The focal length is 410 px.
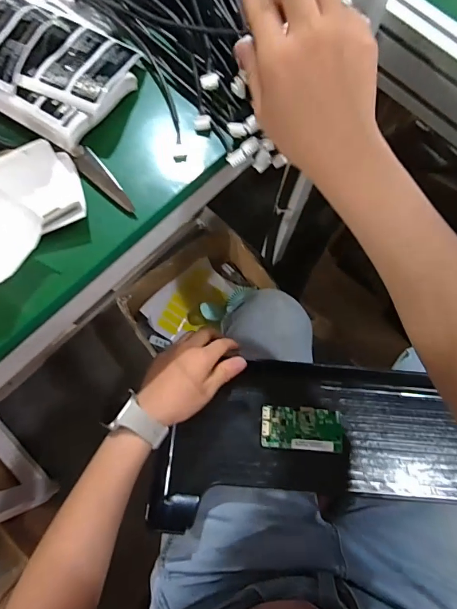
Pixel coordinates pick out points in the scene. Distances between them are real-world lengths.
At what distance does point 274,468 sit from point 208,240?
0.658 m

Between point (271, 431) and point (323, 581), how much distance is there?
0.151 meters

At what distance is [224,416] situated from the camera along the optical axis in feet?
1.630

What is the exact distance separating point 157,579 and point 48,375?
754 millimetres

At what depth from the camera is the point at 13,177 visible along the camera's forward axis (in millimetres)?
335

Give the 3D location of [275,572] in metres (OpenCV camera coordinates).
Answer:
(0.048, 0.276, 0.420)

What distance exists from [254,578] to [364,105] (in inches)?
17.53

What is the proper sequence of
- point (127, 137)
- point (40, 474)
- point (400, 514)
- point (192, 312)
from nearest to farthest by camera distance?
point (127, 137)
point (400, 514)
point (40, 474)
point (192, 312)

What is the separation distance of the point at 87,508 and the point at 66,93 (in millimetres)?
364

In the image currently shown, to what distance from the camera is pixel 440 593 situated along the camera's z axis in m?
0.410

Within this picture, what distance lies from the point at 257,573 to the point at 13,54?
532mm

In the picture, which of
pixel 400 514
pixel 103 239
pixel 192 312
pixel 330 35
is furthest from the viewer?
pixel 192 312

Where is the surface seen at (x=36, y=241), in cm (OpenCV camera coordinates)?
(-14.5, -4.8, 30.9)

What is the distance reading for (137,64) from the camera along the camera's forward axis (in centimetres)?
38.5

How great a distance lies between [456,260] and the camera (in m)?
0.274

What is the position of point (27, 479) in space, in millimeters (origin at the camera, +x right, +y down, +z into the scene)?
(-467, 408, 949)

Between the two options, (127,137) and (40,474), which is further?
(40,474)

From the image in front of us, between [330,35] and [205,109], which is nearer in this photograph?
[330,35]

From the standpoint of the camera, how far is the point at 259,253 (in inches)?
40.17

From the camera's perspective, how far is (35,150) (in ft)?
1.105

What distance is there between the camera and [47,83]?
33.9 cm

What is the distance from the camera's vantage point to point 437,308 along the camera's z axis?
10.63 inches

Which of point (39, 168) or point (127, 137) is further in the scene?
point (127, 137)
